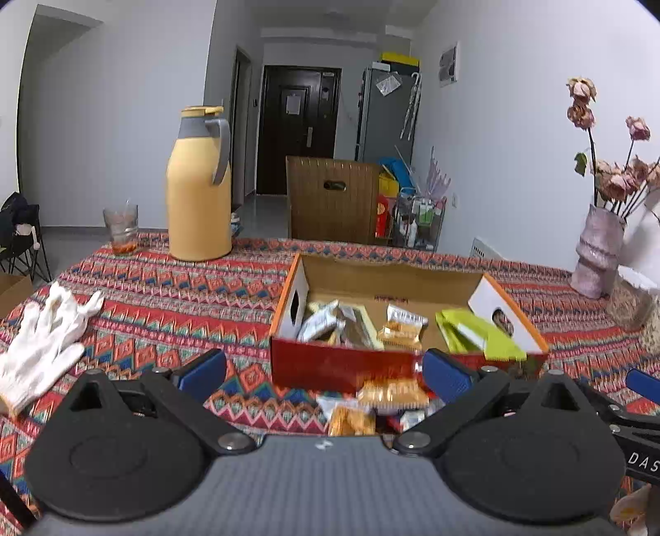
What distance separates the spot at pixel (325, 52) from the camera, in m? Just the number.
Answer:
3.785
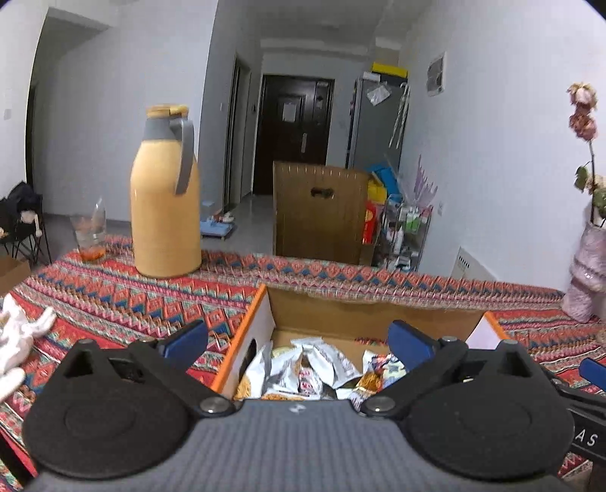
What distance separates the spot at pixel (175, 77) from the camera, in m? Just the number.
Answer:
2.152
